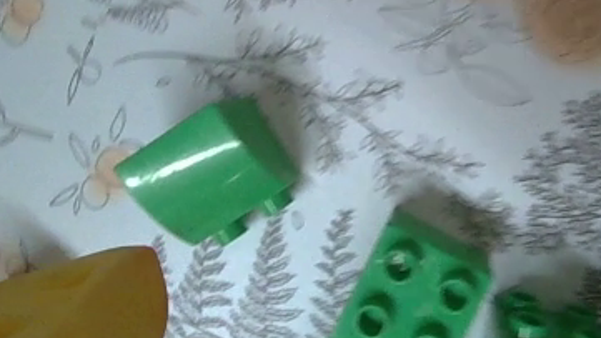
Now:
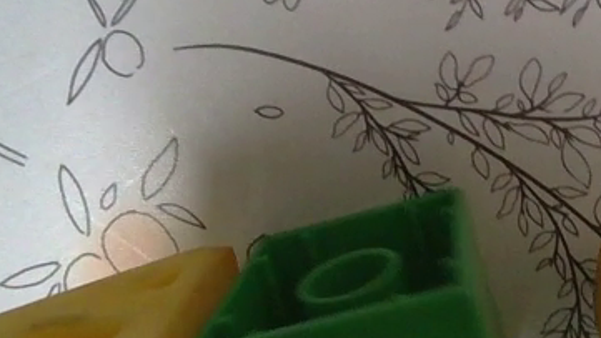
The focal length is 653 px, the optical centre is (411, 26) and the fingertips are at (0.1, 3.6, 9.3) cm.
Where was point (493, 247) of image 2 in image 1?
[282, 121]
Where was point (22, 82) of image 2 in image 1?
[45, 98]
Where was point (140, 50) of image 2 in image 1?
[97, 69]
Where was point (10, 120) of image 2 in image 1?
[43, 118]
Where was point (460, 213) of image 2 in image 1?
[260, 109]
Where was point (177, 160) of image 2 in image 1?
[125, 117]
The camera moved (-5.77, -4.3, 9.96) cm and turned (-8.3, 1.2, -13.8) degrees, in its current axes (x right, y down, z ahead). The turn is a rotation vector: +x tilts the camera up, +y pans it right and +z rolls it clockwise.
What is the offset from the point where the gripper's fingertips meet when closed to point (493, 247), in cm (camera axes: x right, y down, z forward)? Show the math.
In image 1: (282, 121)
Lens distortion: small
With the camera's turn undone = (282, 121) rotated by (8.3, -1.2, 13.8) degrees = (261, -8)
Parallax in y = -8 - 247 = -255 px
Pixels from centre = -8 - 26 = -34 px
Depth = (focal length * move down - pixels from centre * move ahead) / parallax = (653 * (-4.3) - (-34) * 9.96) / (-255) = (-2807.9 - (-338.64)) / (-255) = -2469.26 / (-255) = 9.7 cm
Right of the camera = (x - centre x) * depth / focal length = (493 - 411) * 9.7 / 653 = 1.2 cm
Down from the camera = (y - centre y) * depth / focal length = (247 - 26) * 9.7 / 653 = 3.3 cm
From the fingertips = (right, down, depth) - fingertips = (1.2, 3.3, 9.7) - (0.1, 3.6, 9.3) = (1.1, -0.3, 0.4) cm
Between the fingers? yes
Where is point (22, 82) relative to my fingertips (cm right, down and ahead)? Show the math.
In image 1: (45, 98)
Lens distortion: small
With the camera's turn undone = (45, 98) rotated by (8.3, -1.2, 13.8) degrees = (30, -88)
Parallax in y = -88 - 82 = -170 px
Pixels from centre = -88 - 26 = -114 px
Depth = (focal length * move down - pixels from centre * move ahead) / parallax = (653 * (-4.3) - (-114) * 9.96) / (-170) = (-2807.9 - (-1135.44)) / (-170) = -1672.46 / (-170) = 9.8 cm
Right of the camera = (x - centre x) * depth / focal length = (22 - 411) * 9.8 / 653 = -5.8 cm
Down from the camera = (y - centre y) * depth / focal length = (82 - 26) * 9.8 / 653 = 0.8 cm
From the fingertips = (right, down, depth) - fingertips = (-5.8, 0.8, 9.8) - (0.1, 3.6, 9.3) = (-5.9, -2.8, 0.5) cm
Between the fingers? no
